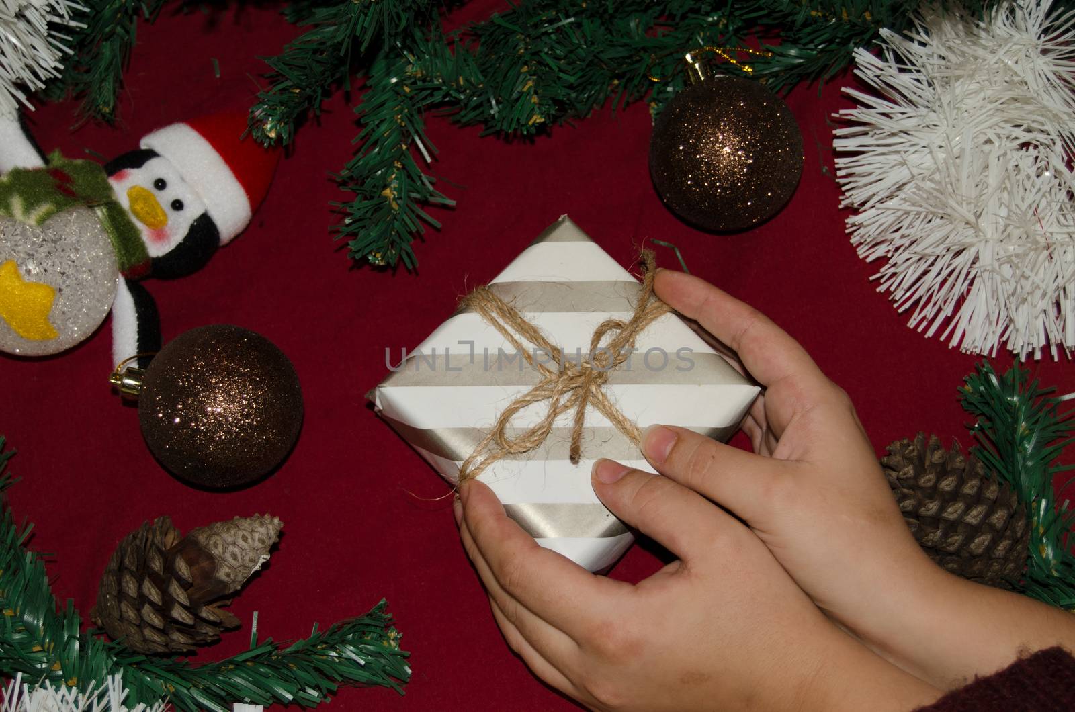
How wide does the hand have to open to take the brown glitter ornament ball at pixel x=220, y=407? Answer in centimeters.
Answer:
5.9 centimeters
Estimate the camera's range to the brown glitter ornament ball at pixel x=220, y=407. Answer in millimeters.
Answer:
368 millimeters
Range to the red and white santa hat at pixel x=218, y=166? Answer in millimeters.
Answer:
405 millimeters
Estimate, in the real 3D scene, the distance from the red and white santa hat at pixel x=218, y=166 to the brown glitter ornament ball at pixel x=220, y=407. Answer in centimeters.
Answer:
10.1 centimeters
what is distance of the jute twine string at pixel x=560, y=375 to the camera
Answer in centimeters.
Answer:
37.0 centimeters
